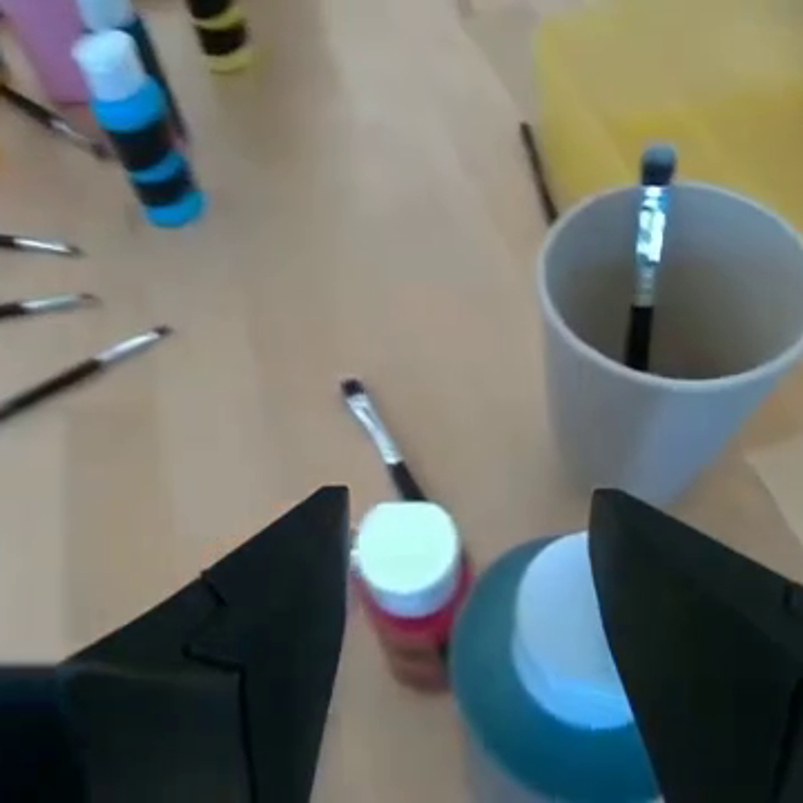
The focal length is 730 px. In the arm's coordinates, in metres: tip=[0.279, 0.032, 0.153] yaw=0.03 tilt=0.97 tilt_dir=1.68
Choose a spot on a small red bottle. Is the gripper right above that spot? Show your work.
Small red bottle: at (411, 585)
Spot straight below the gripper: (493, 731)
Gap right in the picture ≈ -0.019 m
Gap up in the picture ≈ 0.017 m
Picture right, in the arm's axes = (cos(yaw), sin(yaw)) = (cos(0.03), sin(0.03)) = (1.000, 0.030)
Picture up, in the arm's axes = (-sin(yaw), cos(yaw)) = (-0.030, 1.000)
Move = gap right · picture right + gap up · picture up = -0.019 · (1.000, 0.030) + 0.017 · (-0.030, 1.000) = (-0.020, 0.016) m
Target = tip + move = (0.279, 0.032) + (-0.020, 0.016) = (0.259, 0.048) m
Distance to move = √((-0.020)² + 0.016²) = 0.026 m
Lined up (within 0.02 m)? 0.026 ≥ 0.02, so no
